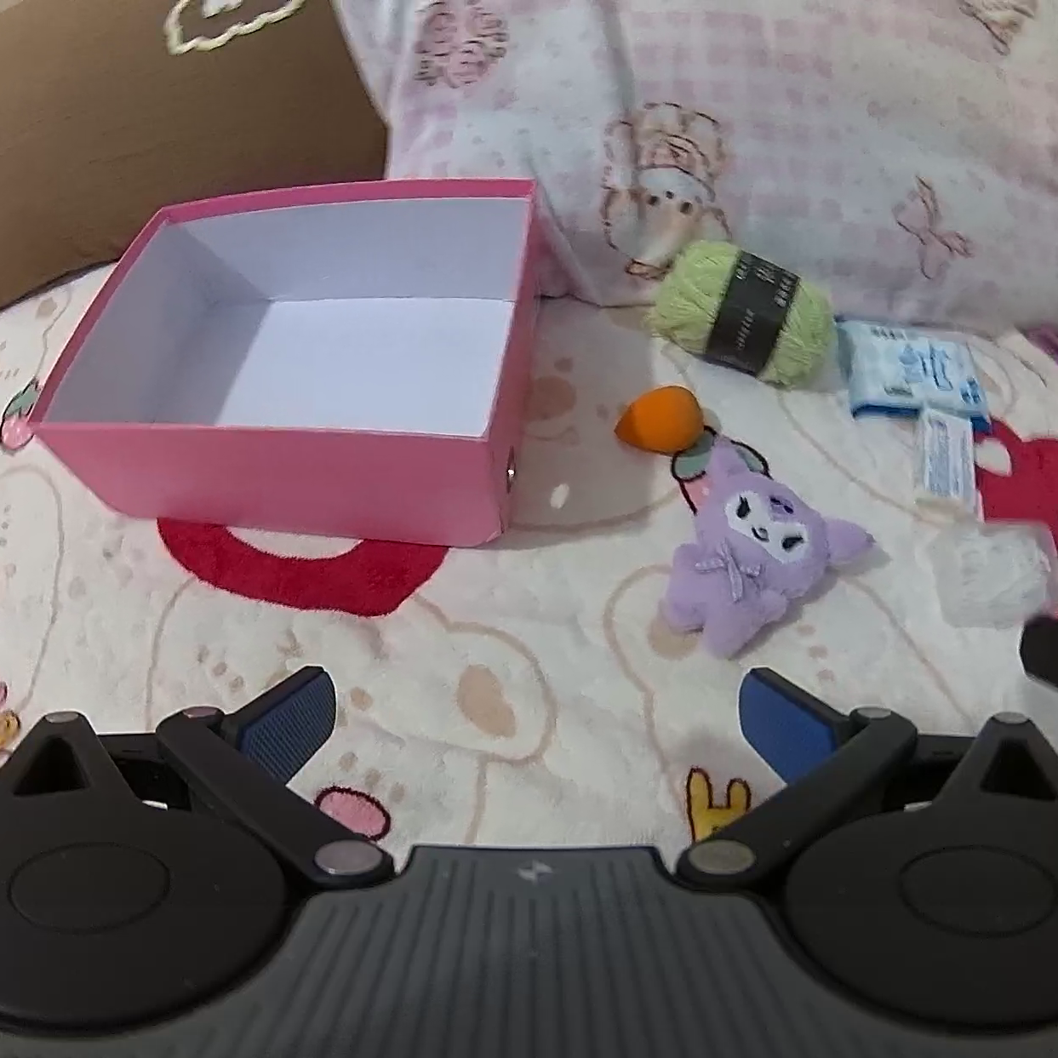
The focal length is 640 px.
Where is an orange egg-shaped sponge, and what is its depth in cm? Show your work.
Location: (662, 420)
Opposite edges: (624, 441), (698, 404)
Apparent span = sqrt((698 - 624)**2 + (441 - 404)**2) = 83 px
Real span ~ 5.1 cm
Depth = focal length * real span / apparent span = 640 * 5.1 / 83 = 39.3 cm
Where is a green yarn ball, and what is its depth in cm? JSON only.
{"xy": [691, 294], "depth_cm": 37.8}
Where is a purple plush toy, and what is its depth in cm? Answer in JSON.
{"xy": [762, 551], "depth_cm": 31.9}
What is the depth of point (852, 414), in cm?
40.0
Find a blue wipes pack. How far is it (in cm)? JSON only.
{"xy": [899, 370], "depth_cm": 39.6}
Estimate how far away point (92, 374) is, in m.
0.33
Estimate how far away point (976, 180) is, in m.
0.34
